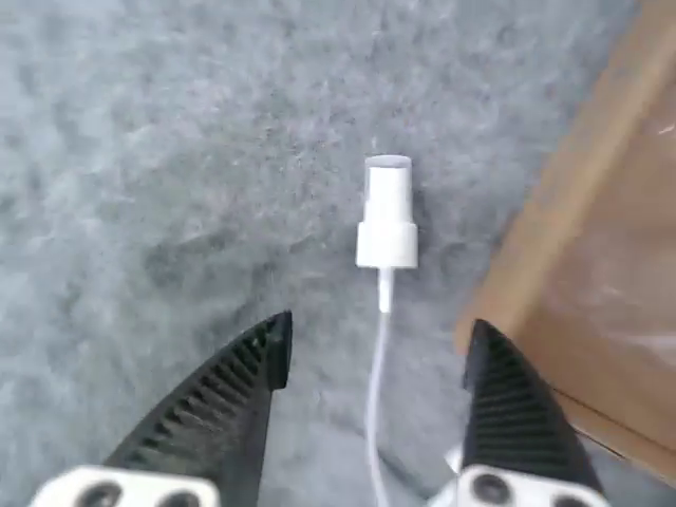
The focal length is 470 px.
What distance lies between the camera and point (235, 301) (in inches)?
7.99

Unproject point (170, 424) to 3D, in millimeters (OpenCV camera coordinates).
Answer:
(-34, 33, 93)

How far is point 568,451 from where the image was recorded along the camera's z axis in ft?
0.275

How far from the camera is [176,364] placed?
0.207 m

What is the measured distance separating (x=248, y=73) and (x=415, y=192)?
0.276 feet

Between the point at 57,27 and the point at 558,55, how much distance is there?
0.208 m

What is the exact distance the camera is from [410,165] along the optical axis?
190 millimetres

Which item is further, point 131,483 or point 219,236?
point 219,236

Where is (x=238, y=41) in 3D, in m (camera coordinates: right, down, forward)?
(-0.045, -0.087, 0.196)

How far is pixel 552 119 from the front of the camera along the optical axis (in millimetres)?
186

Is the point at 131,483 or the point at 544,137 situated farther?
the point at 544,137

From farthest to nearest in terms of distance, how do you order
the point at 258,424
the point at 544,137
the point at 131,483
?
the point at 544,137
the point at 258,424
the point at 131,483

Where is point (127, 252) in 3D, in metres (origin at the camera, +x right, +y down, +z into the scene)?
(-0.095, 0.000, 0.206)

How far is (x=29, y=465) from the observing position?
217 mm

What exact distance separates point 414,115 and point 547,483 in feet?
0.486

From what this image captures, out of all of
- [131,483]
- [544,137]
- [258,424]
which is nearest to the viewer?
[131,483]

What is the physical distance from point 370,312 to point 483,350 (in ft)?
0.273

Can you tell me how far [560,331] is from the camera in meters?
0.194

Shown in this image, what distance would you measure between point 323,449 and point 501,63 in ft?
0.567

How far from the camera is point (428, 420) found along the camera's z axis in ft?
0.646

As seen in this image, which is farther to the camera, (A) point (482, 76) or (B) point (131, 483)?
(A) point (482, 76)

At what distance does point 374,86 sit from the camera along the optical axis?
0.628 ft

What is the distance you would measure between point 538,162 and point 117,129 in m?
0.174
